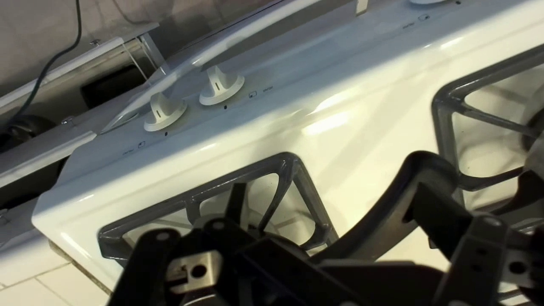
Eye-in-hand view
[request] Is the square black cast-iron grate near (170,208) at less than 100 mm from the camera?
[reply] no
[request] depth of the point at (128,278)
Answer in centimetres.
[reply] 8.8 cm
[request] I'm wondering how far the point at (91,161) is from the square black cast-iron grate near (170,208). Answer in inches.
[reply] 4.9 in
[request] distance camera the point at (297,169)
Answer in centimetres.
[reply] 33.1 cm
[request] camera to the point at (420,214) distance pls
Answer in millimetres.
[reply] 154 mm
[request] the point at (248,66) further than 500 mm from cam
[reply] no
